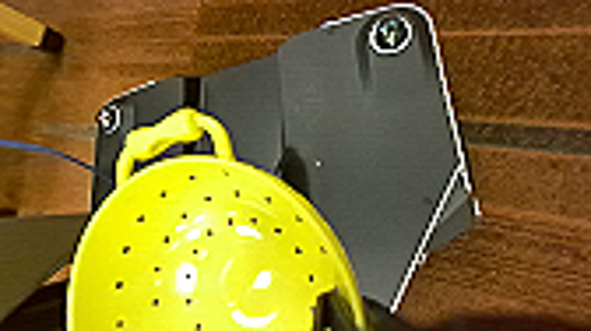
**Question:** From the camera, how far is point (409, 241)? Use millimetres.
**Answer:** It's 379 mm away.

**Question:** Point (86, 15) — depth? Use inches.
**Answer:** Estimated at 43.5 in.

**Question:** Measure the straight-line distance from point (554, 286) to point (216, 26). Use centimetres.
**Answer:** I'd say 97.2 cm.

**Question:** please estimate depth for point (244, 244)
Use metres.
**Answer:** Point (244, 244) sits about 0.145 m away.

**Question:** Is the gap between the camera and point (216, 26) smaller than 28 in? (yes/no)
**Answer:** No

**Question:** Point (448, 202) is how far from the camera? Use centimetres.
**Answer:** Roughly 37.5 cm from the viewpoint.

